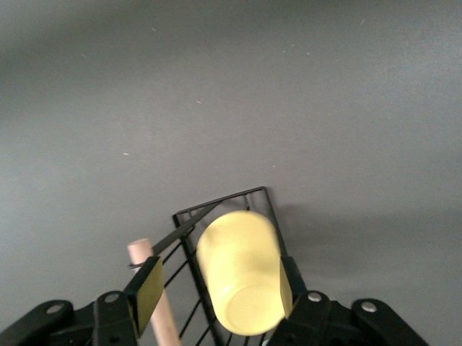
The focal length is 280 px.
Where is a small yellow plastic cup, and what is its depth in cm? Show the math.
Position in the image: (241, 274)
Endpoints: (226, 214), (264, 332)
Size in the image = √((264 − 226)² + (332 − 214)²) = 124 px
Real size ≈ 9.6 cm
Distance from the camera = focal length × real size / size in the image = 280 × 9.6 / 124 = 21.7 cm
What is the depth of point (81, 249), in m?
0.43
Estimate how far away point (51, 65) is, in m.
0.40
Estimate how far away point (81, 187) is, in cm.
41.7
